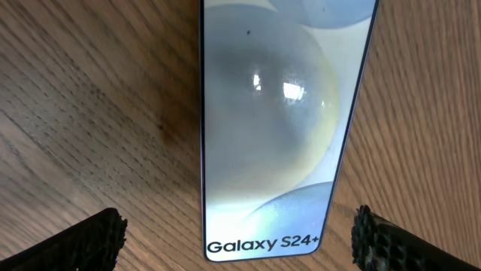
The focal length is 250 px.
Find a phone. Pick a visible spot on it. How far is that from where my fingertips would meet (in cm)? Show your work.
Where the fingertips would meet: at (238, 222), depth ≈ 9.5 cm
Phone: at (284, 46), depth ≈ 10.5 cm
Forward = object depth - fingertip depth = 10.5 - 9.5 = 1.0 cm
Right of the fingertips ≈ 2.0 cm
Down from the fingertips ≈ -7.2 cm
Straight-line distance = sqrt(forward^2 + right^2 + down^2) = sqrt(1.0^2 + 2.0^2 + (-7.2)^2) = 7.5 cm
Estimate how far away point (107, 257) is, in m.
0.09
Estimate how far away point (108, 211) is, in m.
0.09
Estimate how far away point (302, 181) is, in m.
0.13
